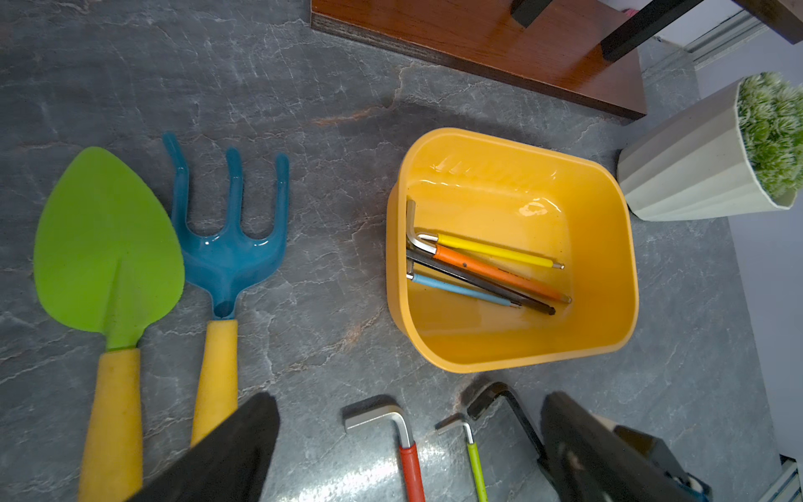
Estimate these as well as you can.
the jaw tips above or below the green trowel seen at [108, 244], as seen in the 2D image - Below
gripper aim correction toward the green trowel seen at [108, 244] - Left 180 millimeters, up 13 millimeters
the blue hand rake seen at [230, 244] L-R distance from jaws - Left 121 millimeters
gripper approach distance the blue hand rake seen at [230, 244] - 114 millimeters
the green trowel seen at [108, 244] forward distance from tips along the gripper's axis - 92 millimeters
